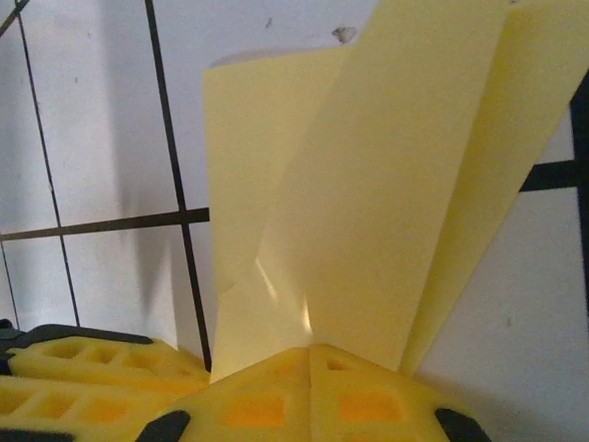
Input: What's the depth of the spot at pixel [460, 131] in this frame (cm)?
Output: 6.3
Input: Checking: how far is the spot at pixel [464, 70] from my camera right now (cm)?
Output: 6.2
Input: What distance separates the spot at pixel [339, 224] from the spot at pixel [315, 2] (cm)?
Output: 4.5
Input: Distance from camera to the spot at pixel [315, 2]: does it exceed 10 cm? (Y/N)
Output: N
